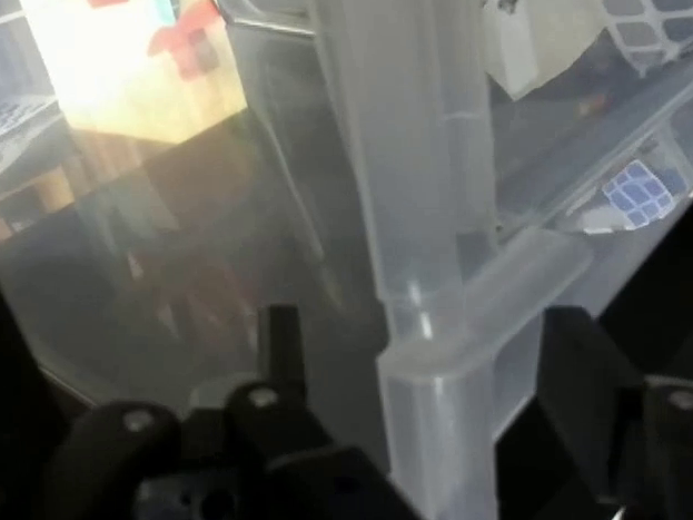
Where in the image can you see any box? (443, 439)
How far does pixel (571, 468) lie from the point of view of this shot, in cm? 25.3
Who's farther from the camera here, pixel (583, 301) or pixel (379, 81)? pixel (583, 301)
